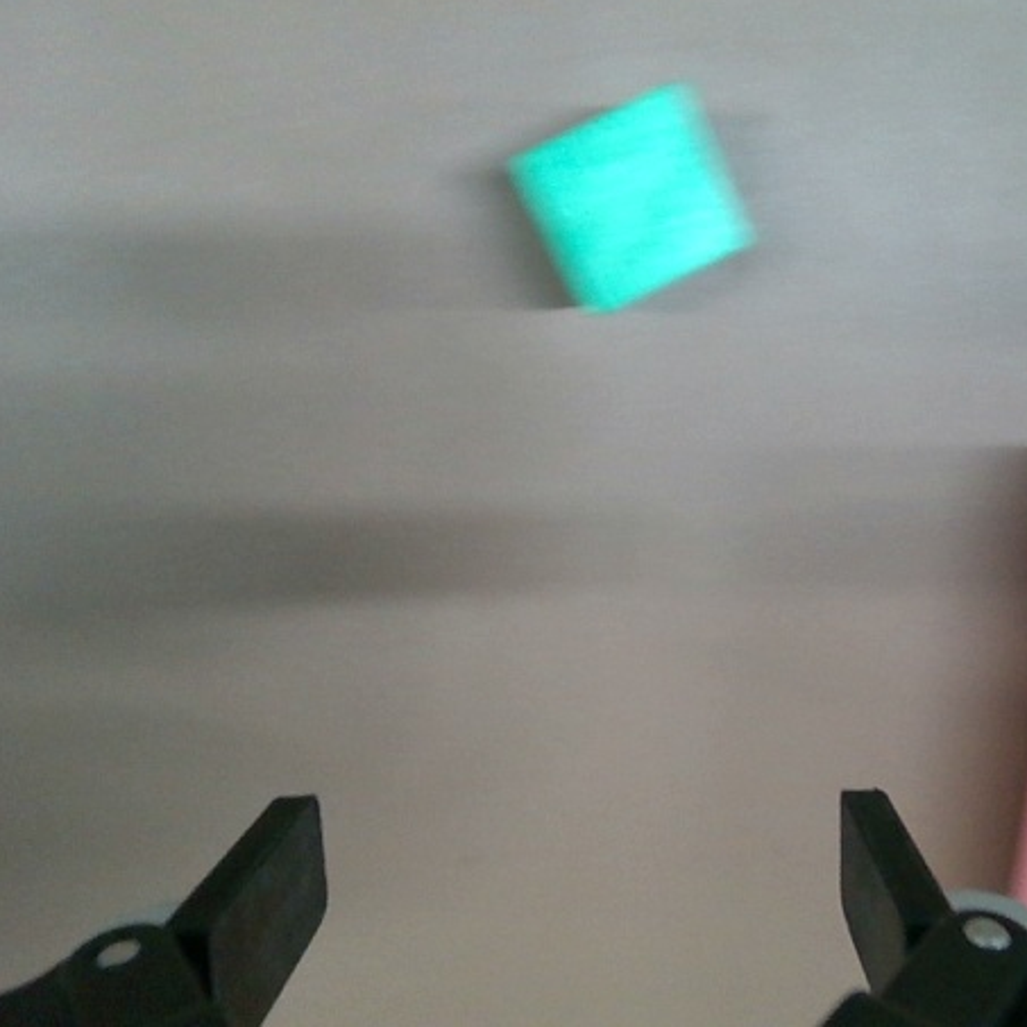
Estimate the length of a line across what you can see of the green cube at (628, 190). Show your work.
Real span: about 4.7 cm
Edges: (594, 118), (672, 281)
Span in pixels = sqrt((672 - 594)^2 + (281 - 118)^2) = 181 px
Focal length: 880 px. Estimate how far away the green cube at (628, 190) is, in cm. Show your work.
Depth = focal length * real span / span in pixels = 880 * 4.7 / 181 = 22.9 cm
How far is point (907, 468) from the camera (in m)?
0.33
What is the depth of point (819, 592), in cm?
34.2
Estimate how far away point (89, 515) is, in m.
0.29
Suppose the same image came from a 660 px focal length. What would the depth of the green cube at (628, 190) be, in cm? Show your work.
Depth = focal length * real span / span in pixels = 660 * 4.7 / 181 = 17.1 cm
